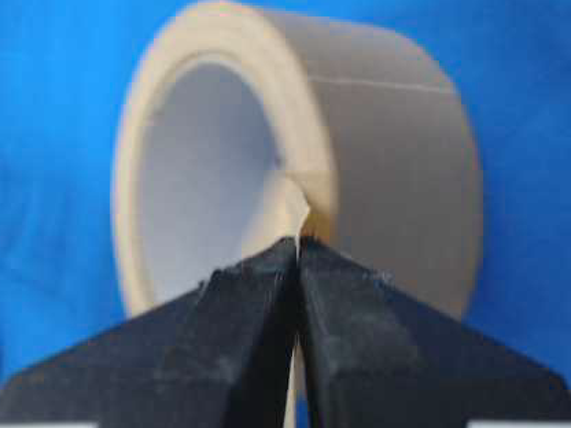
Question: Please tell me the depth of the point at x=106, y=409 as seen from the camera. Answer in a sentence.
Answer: The image puts the point at x=106, y=409 at a depth of 70 millimetres.

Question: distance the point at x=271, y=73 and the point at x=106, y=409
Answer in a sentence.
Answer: A straight line from the point at x=271, y=73 to the point at x=106, y=409 would be 134 millimetres long.

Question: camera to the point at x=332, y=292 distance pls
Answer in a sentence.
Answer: Measured from the camera, the point at x=332, y=292 is 109 millimetres away.

